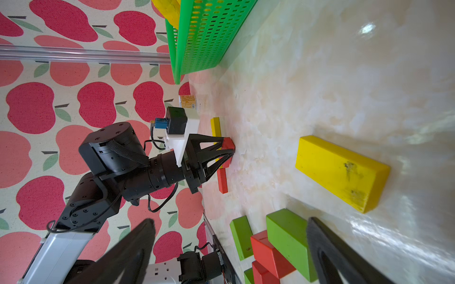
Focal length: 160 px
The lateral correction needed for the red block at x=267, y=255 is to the right.
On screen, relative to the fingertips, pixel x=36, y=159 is higher.
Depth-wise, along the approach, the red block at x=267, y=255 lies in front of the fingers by 0.05 m.
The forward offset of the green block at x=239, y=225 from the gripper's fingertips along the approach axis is 0.14 m.
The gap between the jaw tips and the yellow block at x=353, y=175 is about 0.09 m.
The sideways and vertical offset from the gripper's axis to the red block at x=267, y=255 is 0.05 m right and 0.12 m down.
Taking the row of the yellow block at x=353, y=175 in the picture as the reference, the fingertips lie below it.
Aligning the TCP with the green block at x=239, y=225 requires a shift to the right.
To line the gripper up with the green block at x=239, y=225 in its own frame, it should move 0.02 m right and 0.19 m down.
